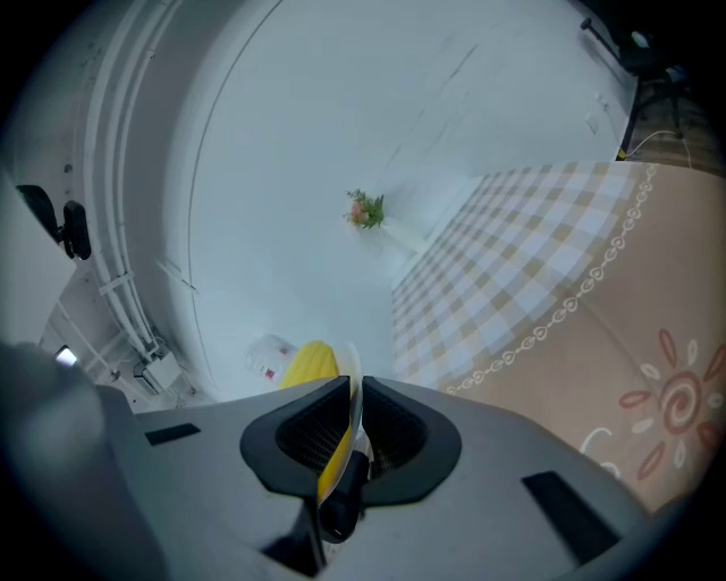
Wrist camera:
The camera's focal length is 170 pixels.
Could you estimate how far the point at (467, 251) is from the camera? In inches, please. 15.1 inches
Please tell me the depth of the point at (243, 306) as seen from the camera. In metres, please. 1.098 metres
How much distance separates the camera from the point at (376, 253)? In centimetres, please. 81.6 centimetres
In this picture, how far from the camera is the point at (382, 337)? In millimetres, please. 1079 millimetres
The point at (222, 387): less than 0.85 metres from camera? Nope
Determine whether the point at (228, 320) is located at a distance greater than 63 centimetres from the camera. Yep
